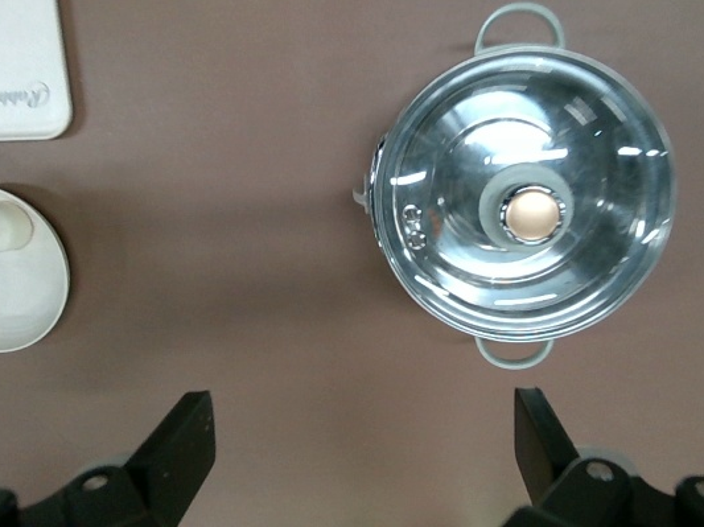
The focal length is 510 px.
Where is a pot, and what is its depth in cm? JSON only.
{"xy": [519, 193], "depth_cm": 36.6}
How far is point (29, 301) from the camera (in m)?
0.60
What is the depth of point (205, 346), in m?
0.60
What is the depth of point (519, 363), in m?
0.48
